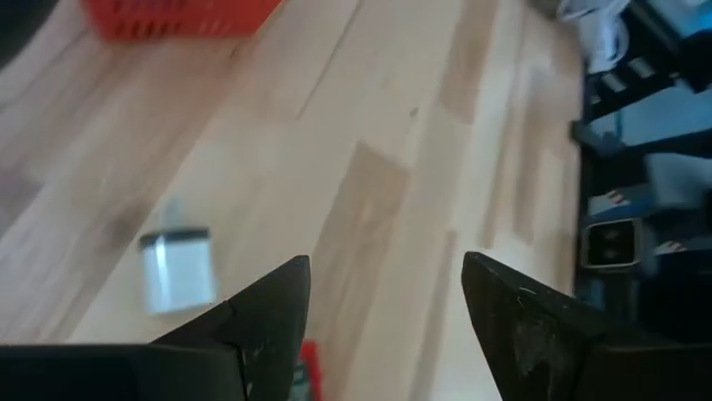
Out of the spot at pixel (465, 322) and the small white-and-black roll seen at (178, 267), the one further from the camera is the spot at pixel (465, 322).
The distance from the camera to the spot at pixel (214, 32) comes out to 217 mm.
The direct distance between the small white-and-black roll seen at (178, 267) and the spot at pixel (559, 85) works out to 422 mm.
